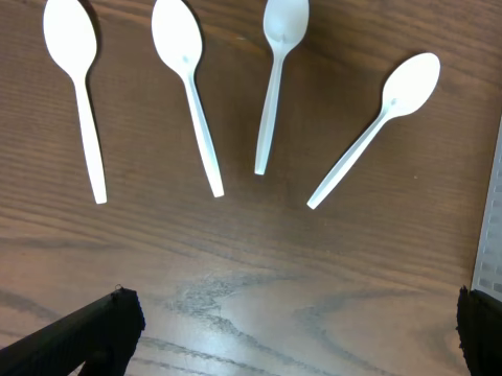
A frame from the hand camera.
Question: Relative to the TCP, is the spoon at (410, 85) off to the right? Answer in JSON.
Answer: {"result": true}

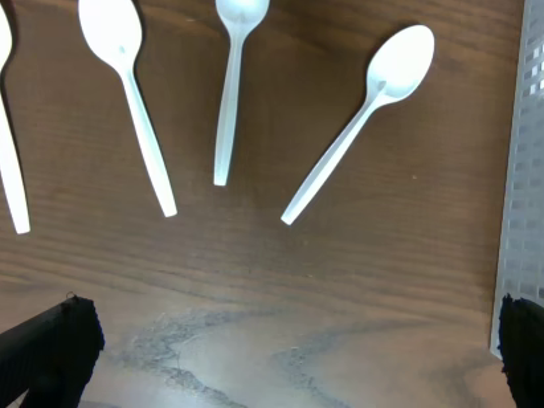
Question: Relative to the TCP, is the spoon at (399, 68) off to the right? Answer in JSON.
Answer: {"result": true}

